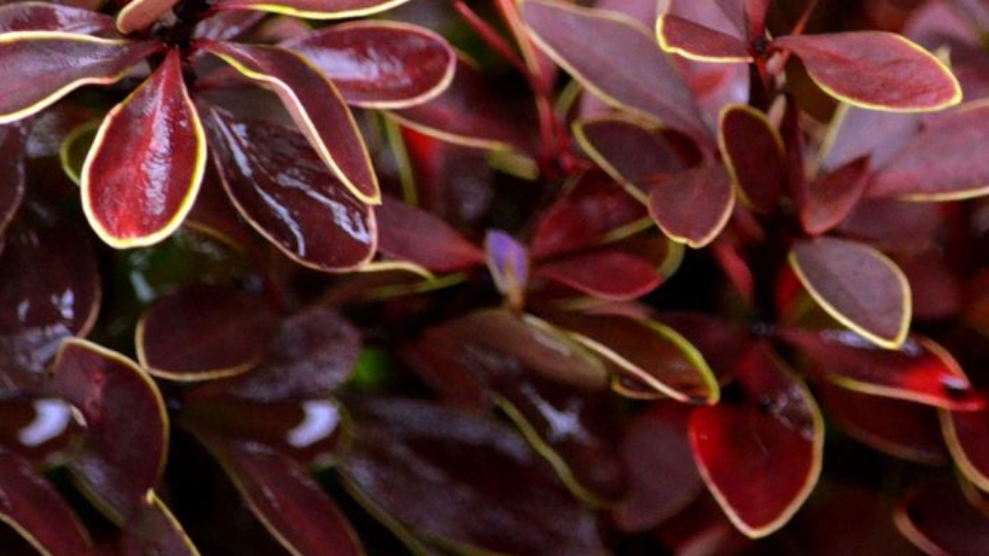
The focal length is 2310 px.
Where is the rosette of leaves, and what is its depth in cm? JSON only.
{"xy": [189, 26], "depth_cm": 20.3}
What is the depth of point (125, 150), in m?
0.197
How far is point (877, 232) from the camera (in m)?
0.228
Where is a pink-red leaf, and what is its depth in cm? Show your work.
Pixel: (145, 161)
Endpoints: (118, 248), (178, 51)
Size in the image = sqrt((178 - 118)^2 + (248 - 51)^2) = 206 px
Real size: about 1.7 cm
Distance from the camera = focal length * real size / size in the image = 2310 * 1.7 / 206 = 19.1 cm
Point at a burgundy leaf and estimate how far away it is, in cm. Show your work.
Pixel: (467, 487)
Endpoints: (356, 430), (606, 555)
Size in the image = sqrt((606 - 356)^2 + (555 - 430)^2) = 280 px
Real size: about 2.9 cm
Distance from the camera = focal length * real size / size in the image = 2310 * 2.9 / 280 = 23.9 cm
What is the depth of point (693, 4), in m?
0.236
